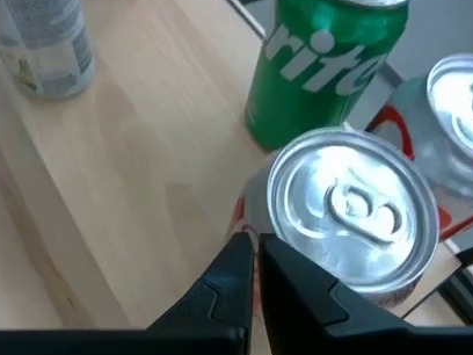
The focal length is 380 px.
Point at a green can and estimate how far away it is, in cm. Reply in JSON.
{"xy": [328, 55], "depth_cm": 17.5}
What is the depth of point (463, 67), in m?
0.147
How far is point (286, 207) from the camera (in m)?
0.120
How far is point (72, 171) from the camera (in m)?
0.241
